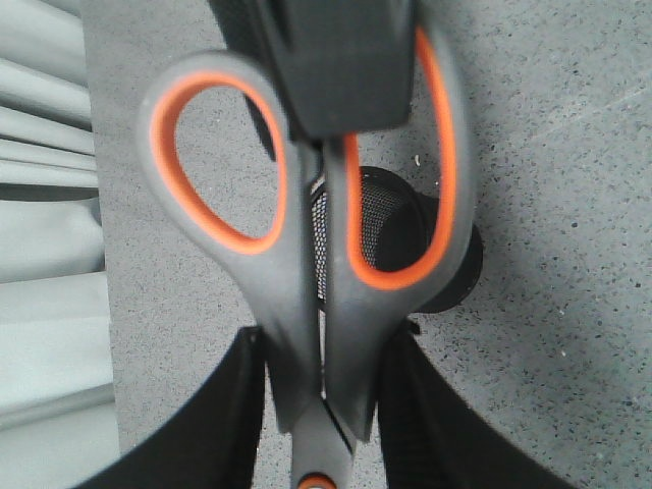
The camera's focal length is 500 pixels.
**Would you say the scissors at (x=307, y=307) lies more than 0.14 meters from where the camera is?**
No.

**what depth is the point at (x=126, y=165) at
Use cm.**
About 59 centimeters.

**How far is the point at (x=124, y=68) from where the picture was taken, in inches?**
The depth is 24 inches.

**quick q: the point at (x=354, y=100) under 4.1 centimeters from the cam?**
No.

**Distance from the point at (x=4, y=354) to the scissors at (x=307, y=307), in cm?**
It's about 48 centimeters.

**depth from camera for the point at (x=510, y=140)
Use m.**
Roughly 0.34 meters from the viewpoint.

